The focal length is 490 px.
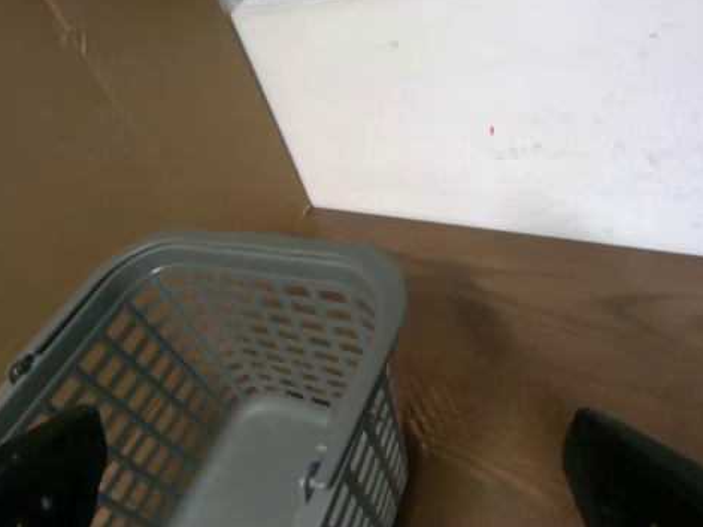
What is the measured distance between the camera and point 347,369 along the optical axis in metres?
0.458

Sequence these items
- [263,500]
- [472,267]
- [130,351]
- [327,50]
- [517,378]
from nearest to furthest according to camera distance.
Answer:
[130,351] < [263,500] < [517,378] < [327,50] < [472,267]

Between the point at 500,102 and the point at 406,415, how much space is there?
0.383m

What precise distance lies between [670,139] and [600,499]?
554 mm

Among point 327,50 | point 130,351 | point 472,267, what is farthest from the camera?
point 472,267

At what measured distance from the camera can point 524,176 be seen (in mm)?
638

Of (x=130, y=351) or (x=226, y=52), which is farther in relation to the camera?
(x=226, y=52)

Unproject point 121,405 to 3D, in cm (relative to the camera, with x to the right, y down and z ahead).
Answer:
(-21.5, 13.2, 44.2)

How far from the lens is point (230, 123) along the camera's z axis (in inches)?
27.22

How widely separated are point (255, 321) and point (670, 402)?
420 millimetres

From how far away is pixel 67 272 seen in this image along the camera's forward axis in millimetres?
526

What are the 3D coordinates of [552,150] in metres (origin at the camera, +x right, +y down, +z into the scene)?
(0.242, -0.137, 0.593)

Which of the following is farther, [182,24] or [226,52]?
[226,52]

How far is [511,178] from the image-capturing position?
650 mm

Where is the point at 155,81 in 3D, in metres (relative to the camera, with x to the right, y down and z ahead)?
(-0.239, -0.222, 0.578)

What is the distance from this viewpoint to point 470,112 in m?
0.606

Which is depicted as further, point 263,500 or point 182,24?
point 182,24

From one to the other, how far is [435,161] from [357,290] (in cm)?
38.3

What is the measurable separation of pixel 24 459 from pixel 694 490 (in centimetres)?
9.4

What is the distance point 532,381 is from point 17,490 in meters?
0.550

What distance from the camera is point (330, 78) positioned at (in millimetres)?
664

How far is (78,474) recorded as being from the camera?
0.085 meters

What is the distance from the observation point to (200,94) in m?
0.640
